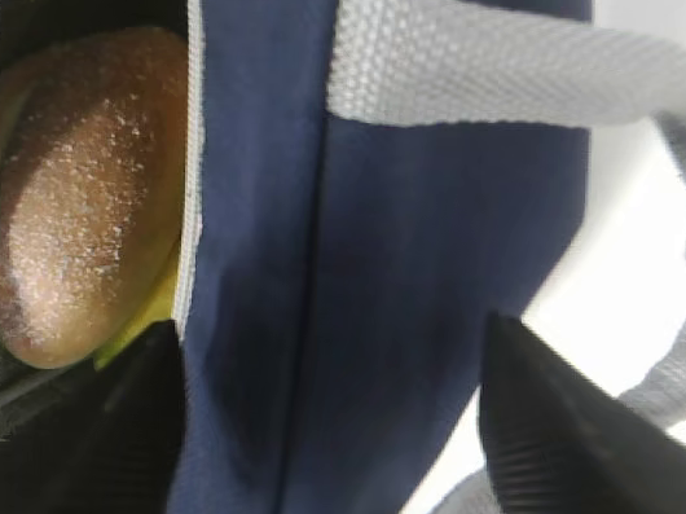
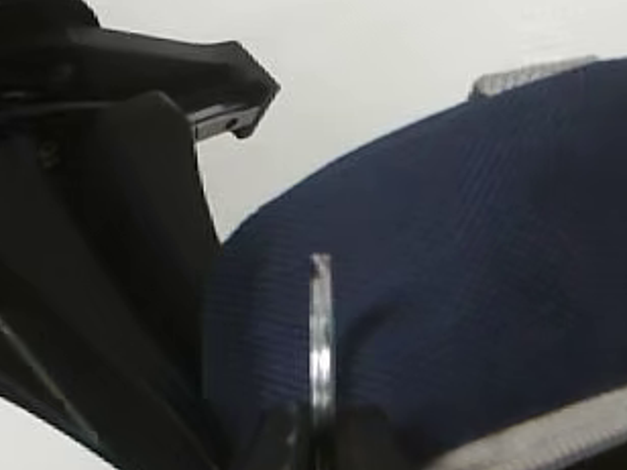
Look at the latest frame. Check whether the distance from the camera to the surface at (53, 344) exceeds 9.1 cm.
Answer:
yes
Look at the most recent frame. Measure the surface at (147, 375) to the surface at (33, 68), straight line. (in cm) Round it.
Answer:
7 cm
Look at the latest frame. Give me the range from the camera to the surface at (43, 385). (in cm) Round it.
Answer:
19 cm
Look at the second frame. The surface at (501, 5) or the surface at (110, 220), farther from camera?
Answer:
the surface at (501, 5)
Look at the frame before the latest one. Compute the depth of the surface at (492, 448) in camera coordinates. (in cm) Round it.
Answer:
11 cm
